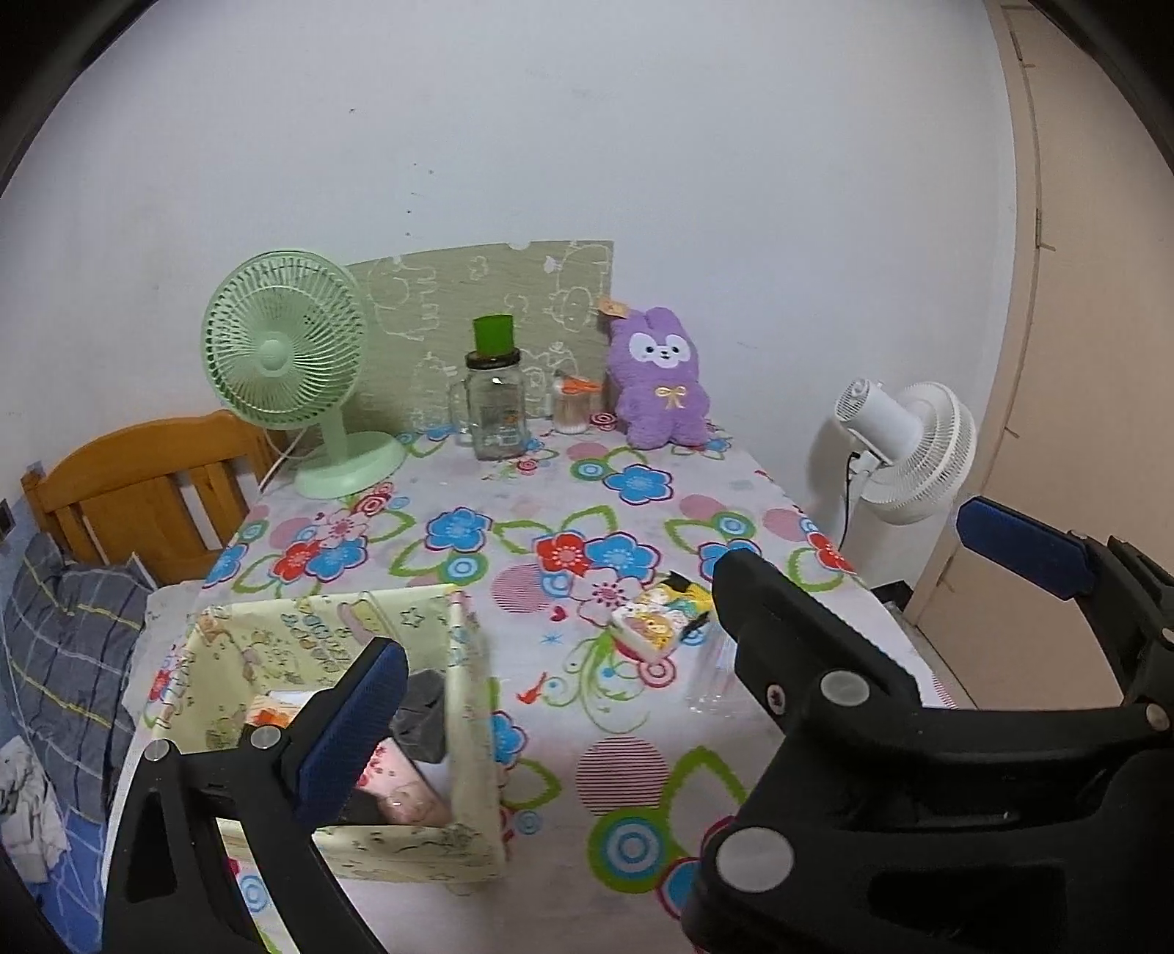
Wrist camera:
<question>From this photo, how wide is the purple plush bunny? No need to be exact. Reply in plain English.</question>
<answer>To fit around the purple plush bunny, the fingers should spread 12 cm.</answer>
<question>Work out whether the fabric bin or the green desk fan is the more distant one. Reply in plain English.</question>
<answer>Given the fabric bin and the green desk fan, the farther one from the lens is the green desk fan.</answer>
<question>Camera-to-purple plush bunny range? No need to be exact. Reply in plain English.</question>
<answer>Relative to the camera, the purple plush bunny sits at a depth of 60 cm.</answer>
